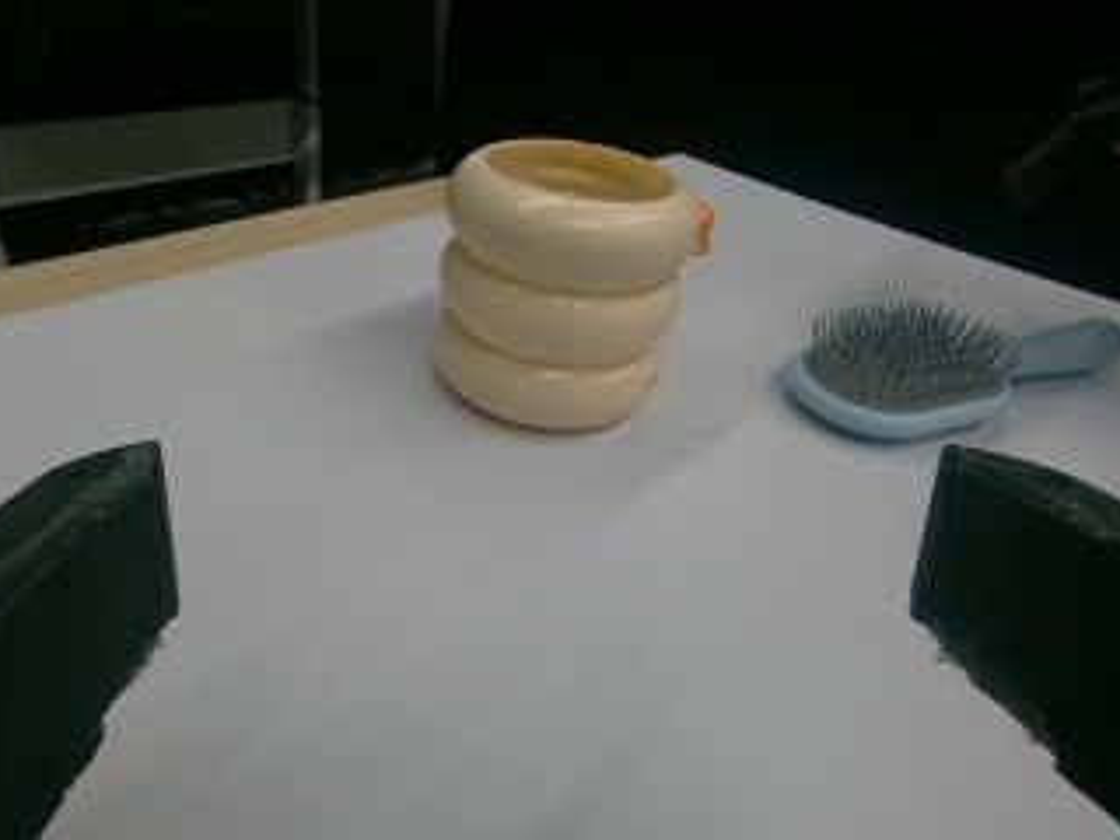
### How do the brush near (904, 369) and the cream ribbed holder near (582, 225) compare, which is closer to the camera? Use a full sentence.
The brush near (904, 369) and the cream ribbed holder near (582, 225) differ in depth, and the closer of them is the cream ribbed holder.

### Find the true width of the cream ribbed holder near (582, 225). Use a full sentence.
Measured across, the cream ribbed holder near (582, 225) comes to 0.098 m.

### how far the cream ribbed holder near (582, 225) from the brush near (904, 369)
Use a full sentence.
Going straight from the cream ribbed holder near (582, 225) to the brush near (904, 369) covers 0.191 m.

